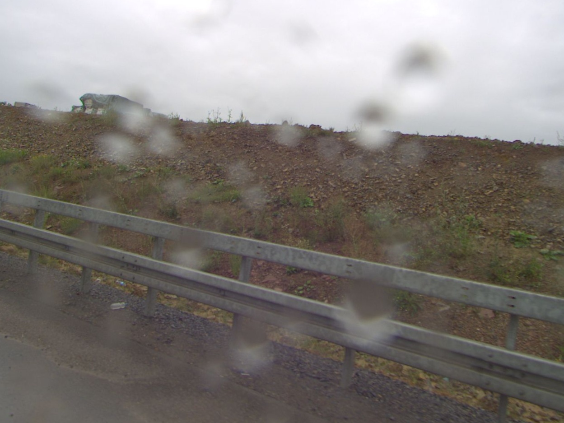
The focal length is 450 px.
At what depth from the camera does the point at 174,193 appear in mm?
12186

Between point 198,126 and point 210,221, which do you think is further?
point 198,126

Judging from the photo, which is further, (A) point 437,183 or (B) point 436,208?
(A) point 437,183

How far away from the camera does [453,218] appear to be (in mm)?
9013

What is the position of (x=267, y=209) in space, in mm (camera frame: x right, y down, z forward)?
(-387, -64, 12040)

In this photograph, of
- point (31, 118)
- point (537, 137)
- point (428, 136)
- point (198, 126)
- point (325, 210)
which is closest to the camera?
point (325, 210)

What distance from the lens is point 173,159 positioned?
16202 millimetres

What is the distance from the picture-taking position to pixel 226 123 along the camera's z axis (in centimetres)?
1881

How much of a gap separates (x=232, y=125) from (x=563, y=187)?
12.0 metres

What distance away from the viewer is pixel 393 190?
11.7m

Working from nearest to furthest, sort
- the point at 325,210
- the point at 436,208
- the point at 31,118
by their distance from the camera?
the point at 436,208, the point at 325,210, the point at 31,118

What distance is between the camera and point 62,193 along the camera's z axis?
13.6 metres

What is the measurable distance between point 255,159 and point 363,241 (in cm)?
642

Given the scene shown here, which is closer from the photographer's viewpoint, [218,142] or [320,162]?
[320,162]

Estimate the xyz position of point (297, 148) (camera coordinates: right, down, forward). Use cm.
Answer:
(54, -205, 1512)

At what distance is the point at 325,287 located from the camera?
872 cm

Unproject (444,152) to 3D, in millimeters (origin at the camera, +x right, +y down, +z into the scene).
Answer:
(4734, -1663, 13020)

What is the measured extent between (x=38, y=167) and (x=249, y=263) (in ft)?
41.0

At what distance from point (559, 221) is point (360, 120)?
7207mm

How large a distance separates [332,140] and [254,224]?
506cm

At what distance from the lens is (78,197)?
14084 mm

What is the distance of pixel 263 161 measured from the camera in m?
14.8

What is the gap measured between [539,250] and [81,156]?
52.7ft
